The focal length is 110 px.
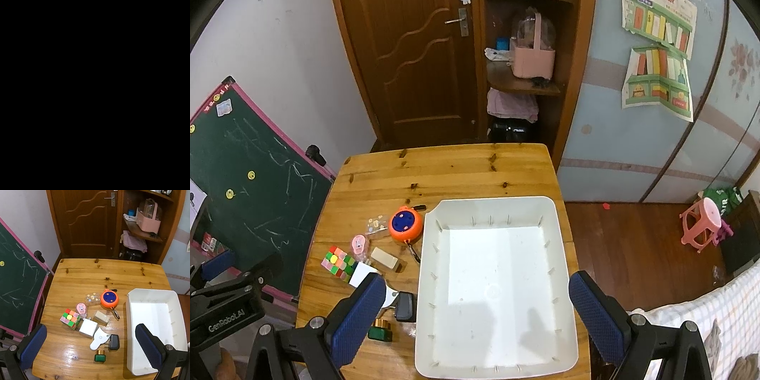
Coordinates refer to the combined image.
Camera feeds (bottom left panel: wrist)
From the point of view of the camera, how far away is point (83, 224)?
1.26m

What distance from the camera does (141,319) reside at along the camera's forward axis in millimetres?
399

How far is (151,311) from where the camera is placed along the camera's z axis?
41.6cm

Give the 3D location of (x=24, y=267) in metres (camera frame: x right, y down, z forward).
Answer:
(-0.416, -0.114, 0.533)

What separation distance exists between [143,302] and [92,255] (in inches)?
53.18

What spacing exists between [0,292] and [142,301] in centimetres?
66.9

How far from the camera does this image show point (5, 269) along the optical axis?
0.41 meters

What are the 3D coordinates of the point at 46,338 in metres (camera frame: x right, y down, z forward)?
(-0.191, 0.209, 0.355)

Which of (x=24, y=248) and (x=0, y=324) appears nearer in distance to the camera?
(x=0, y=324)

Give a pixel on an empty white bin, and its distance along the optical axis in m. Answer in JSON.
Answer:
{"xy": [156, 327], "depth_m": 0.371}

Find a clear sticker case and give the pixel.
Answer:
(92, 298)

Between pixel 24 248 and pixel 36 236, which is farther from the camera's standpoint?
pixel 36 236

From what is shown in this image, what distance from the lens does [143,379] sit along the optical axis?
25.0cm

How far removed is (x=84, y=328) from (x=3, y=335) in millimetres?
395

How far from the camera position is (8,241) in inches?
16.63

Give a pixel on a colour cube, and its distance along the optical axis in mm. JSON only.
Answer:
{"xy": [70, 318], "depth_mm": 357}

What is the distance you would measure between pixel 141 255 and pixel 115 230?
1.649ft

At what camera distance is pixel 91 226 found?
128.2cm

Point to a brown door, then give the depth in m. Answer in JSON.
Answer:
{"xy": [89, 212], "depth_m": 1.118}

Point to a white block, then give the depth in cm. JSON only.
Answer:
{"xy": [88, 327], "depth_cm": 35.8}

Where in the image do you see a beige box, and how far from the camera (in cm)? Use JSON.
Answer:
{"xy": [101, 317], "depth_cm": 37.3}

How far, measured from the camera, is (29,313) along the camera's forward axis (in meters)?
0.52

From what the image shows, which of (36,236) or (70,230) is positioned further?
(70,230)
